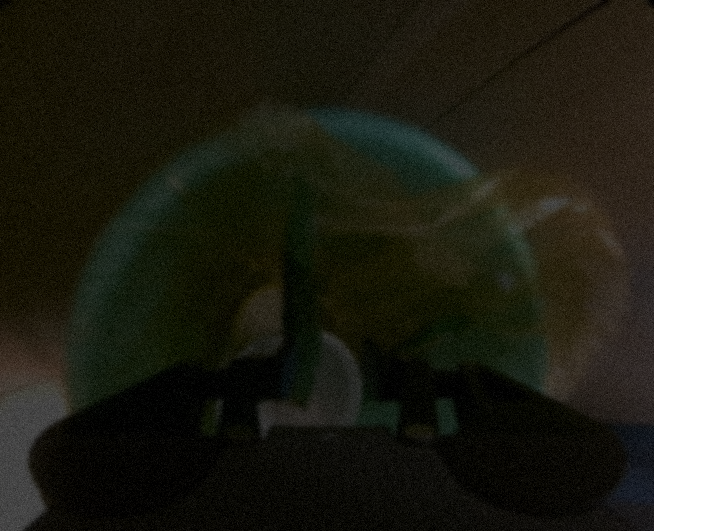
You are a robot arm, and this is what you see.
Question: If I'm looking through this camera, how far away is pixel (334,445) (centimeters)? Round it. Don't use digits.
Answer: Six centimetres

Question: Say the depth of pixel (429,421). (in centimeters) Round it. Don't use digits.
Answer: Six centimetres

